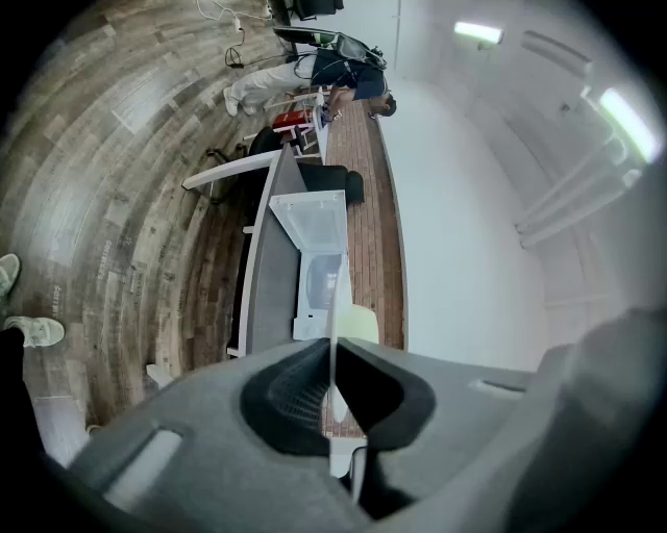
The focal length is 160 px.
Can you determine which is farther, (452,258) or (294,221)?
(452,258)

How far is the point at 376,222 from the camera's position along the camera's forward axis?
135.2 centimetres

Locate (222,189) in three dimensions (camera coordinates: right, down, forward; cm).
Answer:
(-93.6, -63.9, 109.1)

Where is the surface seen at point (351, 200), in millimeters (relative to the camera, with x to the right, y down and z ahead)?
(163, -582, 1336)

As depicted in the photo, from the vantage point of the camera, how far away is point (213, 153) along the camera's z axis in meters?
0.880

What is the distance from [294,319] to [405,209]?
3.874 feet

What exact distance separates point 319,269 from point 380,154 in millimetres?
1651

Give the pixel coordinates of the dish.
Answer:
(354, 323)

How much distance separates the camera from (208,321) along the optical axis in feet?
3.212

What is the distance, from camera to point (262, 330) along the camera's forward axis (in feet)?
1.502

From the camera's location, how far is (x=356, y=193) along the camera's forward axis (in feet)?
4.363

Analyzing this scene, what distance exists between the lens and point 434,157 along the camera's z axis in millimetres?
1346

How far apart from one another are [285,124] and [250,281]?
2.254 meters

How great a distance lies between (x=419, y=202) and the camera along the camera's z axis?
3.987ft

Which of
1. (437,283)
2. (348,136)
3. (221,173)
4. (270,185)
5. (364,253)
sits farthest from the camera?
(348,136)

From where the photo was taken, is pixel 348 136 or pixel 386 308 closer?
pixel 386 308

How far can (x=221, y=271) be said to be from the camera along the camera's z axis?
1.139m

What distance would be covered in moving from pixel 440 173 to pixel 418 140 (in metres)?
0.585
